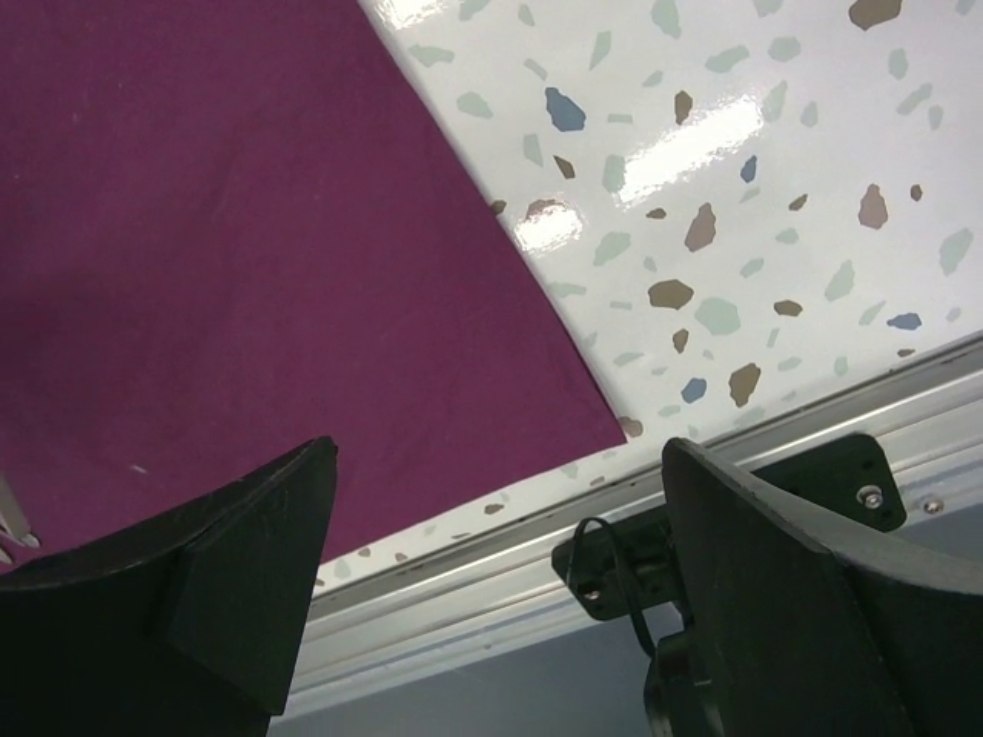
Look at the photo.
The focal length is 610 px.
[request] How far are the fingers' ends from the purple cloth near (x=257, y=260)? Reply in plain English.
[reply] Right now, the purple cloth is 21 cm from the gripper tips.
